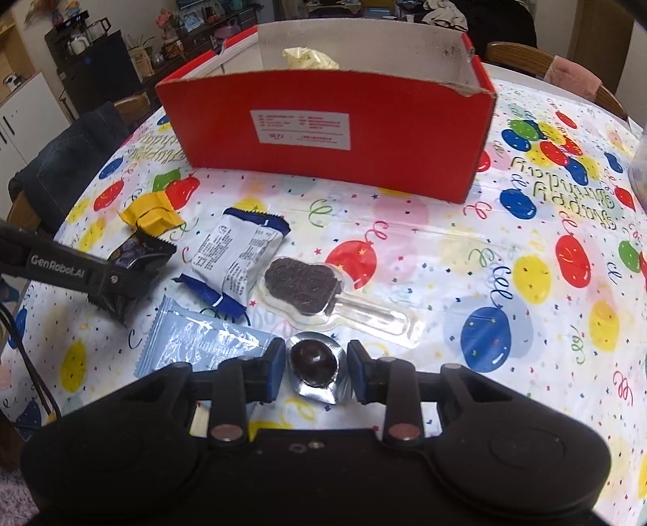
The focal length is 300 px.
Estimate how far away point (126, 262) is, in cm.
19.2
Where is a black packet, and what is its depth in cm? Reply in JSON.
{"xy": [142, 249], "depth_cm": 20.2}
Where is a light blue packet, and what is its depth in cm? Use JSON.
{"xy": [202, 348], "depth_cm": 16.5}
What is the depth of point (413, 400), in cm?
7.1
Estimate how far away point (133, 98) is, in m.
0.48
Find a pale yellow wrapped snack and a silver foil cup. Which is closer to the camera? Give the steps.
Pale yellow wrapped snack: pixel (309, 59), depth ≈ 29.7 cm
Silver foil cup: pixel (313, 360), depth ≈ 14.7 cm
Depths: 14.7 < 29.7
Closer: silver foil cup
